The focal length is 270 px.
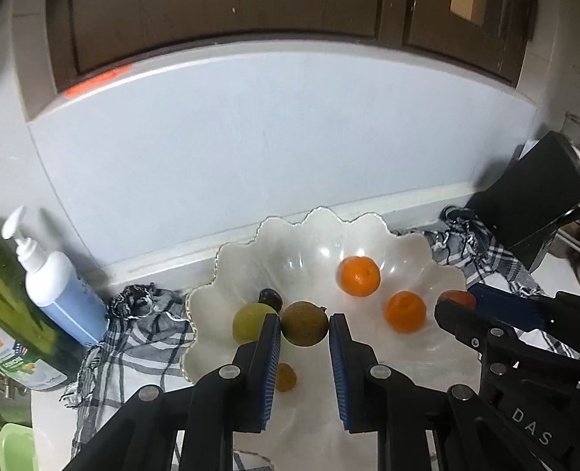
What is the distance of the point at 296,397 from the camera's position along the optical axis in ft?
0.727

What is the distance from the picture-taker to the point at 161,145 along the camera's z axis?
8.30 inches

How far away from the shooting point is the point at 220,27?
0.681 ft

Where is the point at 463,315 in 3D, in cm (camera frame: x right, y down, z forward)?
(9.2, 4.2, 11.8)

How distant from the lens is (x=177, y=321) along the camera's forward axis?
270 millimetres

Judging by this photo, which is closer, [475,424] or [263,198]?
[475,424]

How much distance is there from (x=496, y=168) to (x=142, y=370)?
68.0cm

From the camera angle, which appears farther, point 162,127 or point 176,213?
point 176,213

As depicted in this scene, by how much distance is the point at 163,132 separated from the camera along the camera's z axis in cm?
20.4

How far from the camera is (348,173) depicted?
1.023 ft

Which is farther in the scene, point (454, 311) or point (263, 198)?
point (263, 198)

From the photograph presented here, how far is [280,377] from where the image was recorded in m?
0.219

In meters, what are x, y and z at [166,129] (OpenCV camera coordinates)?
(-0.106, -0.092, 0.203)

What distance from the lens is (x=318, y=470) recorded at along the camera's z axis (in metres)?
0.139

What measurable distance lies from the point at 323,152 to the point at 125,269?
0.867 feet

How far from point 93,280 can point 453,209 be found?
53.8 centimetres

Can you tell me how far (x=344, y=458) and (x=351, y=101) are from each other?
0.325 meters

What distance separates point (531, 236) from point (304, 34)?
426mm

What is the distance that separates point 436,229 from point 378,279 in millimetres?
174

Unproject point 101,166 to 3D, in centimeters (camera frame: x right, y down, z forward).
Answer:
(-17.1, -6.5, 19.6)

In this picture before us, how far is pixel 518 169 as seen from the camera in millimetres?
294

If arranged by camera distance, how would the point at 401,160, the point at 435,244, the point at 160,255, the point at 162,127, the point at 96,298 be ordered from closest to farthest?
the point at 162,127 < the point at 96,298 < the point at 160,255 < the point at 401,160 < the point at 435,244

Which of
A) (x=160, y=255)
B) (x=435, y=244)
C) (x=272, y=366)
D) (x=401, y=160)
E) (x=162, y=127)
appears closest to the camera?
(x=272, y=366)
